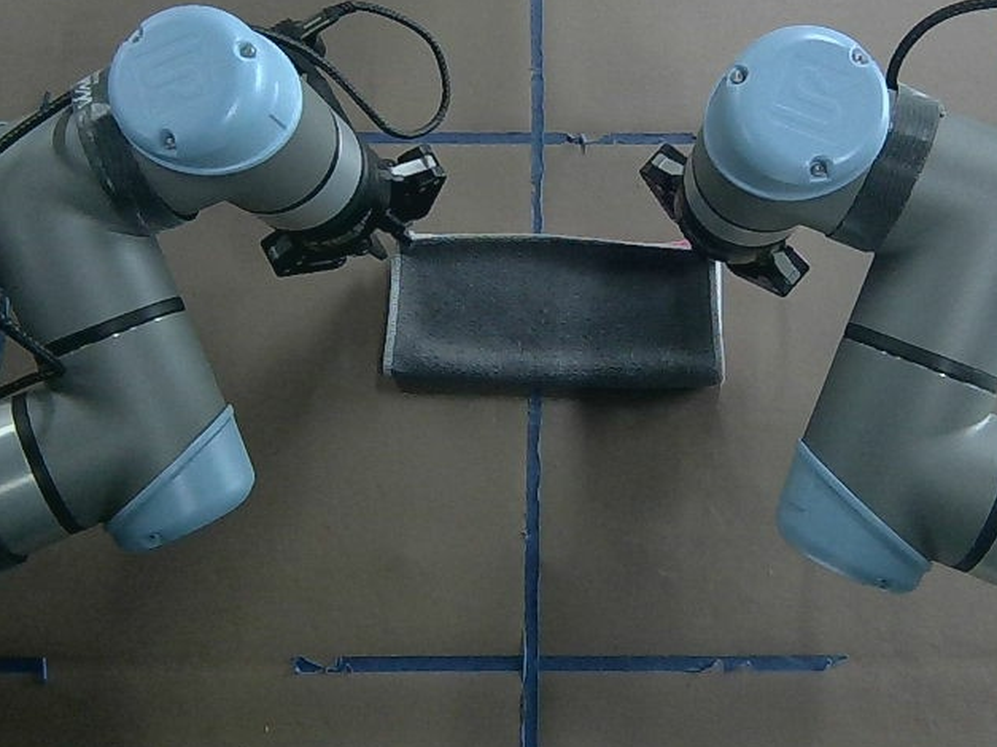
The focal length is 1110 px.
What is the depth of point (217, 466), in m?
0.55
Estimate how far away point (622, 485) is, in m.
0.80
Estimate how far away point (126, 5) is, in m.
0.94
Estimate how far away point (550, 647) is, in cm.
76.0
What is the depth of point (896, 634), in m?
0.76
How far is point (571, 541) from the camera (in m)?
0.79
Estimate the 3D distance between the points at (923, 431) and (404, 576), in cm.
41.4
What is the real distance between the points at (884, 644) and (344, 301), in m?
0.46
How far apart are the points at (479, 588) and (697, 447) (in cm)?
18.5
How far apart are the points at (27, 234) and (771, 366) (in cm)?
51.8
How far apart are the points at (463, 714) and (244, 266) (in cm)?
36.7
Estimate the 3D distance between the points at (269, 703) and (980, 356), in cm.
52.0
